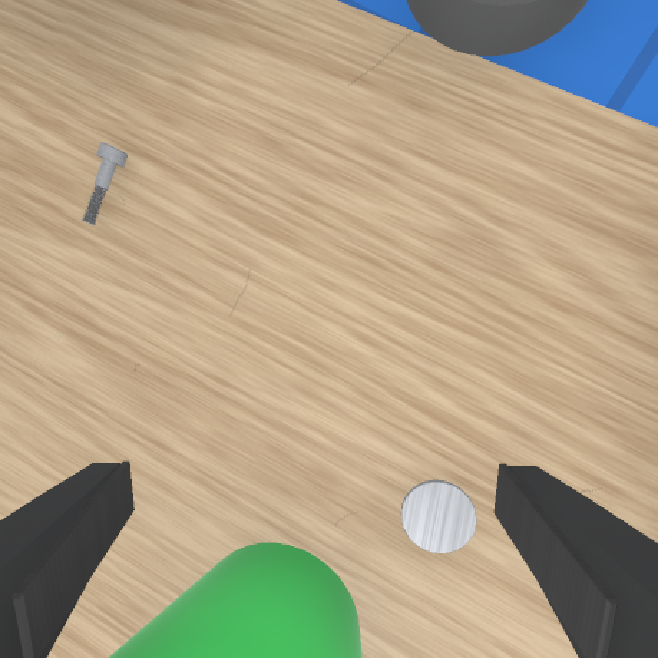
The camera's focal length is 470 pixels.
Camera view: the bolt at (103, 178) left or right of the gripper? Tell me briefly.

Left, no doubt.

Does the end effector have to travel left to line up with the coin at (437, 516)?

No

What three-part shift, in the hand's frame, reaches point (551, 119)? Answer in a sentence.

The move is 5.8 centimeters to the right, 8.3 centimeters up and 2.9 centimeters forward.

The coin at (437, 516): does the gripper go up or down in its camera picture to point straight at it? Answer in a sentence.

The gripper should go down.

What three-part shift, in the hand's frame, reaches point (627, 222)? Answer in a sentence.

7.5 centimeters to the right, 5.9 centimeters up and 2.1 centimeters forward to get there.

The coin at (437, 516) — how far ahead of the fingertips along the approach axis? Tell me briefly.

1.2 centimeters more.

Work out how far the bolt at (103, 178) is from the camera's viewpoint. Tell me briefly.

13.1 centimeters or so.

